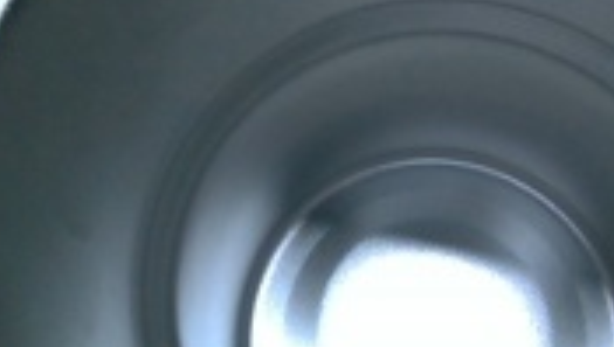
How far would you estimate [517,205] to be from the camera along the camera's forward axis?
108mm

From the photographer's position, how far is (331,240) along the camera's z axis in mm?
113

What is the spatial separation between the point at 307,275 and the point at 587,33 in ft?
0.172

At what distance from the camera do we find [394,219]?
0.112 meters

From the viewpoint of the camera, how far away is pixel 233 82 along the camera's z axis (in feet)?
0.287

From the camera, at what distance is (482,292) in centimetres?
10.8

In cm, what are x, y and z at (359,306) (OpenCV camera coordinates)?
(0.8, 1.9, 11.1)

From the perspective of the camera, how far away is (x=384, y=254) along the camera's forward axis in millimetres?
112

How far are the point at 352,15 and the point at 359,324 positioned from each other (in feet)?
0.148

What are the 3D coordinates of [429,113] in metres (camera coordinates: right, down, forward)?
(0.017, -0.008, 0.103)

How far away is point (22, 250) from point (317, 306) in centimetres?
5.5

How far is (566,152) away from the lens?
0.321 ft

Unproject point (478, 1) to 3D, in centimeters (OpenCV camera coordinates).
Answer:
(2.0, -2.0, 8.6)

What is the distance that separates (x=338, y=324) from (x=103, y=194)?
4.6 centimetres

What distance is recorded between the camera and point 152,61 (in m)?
0.077

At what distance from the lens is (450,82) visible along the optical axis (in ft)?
0.320
